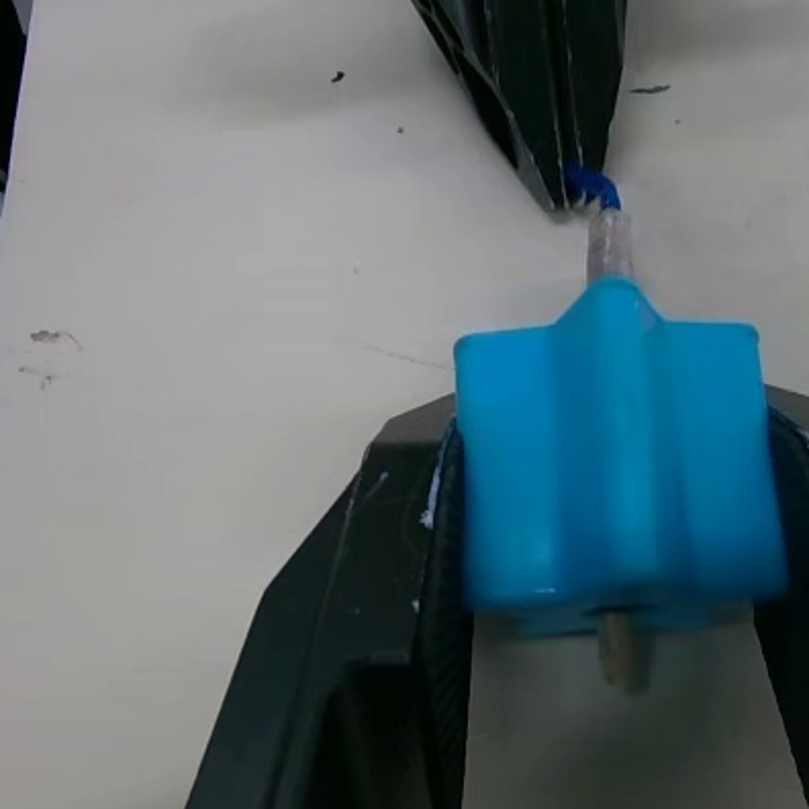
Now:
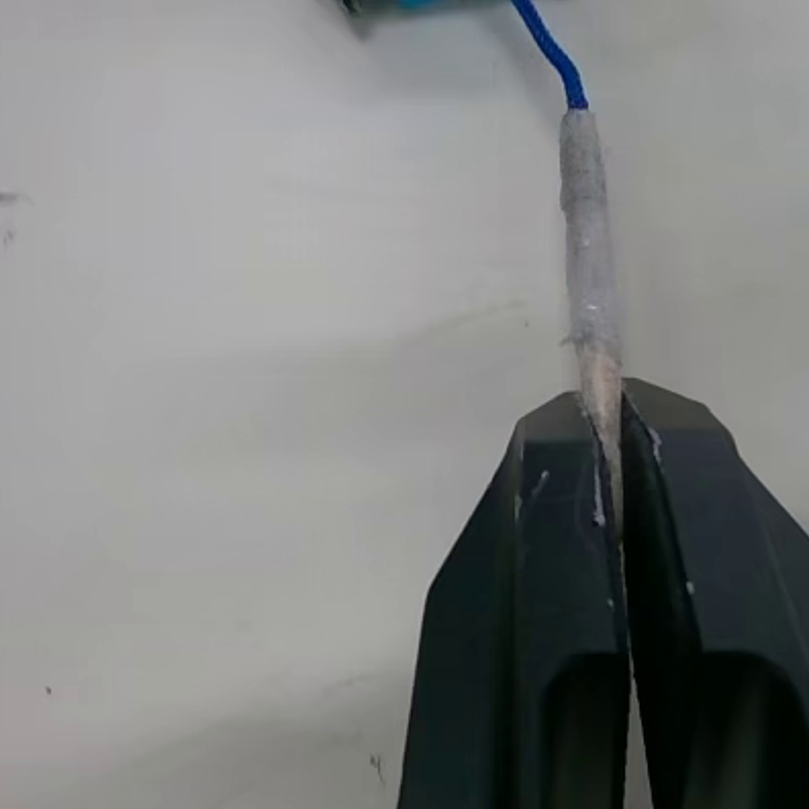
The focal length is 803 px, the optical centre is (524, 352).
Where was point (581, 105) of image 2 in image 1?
moved
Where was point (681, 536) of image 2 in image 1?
on the gripper
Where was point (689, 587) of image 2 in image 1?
on the gripper
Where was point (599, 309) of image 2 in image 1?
moved
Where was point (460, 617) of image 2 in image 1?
on the gripper
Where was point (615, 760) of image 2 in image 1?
on the gripper
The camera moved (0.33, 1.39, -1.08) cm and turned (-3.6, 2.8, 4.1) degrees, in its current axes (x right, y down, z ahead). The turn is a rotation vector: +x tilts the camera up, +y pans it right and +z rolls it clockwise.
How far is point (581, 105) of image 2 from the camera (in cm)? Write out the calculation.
In image 1: it moved, so can't triangulate
Depth ≈ 11.5 cm
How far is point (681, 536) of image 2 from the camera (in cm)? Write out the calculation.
In image 1: it moves with the camera, so can't triangulate
Depth ≈ 6.7 cm
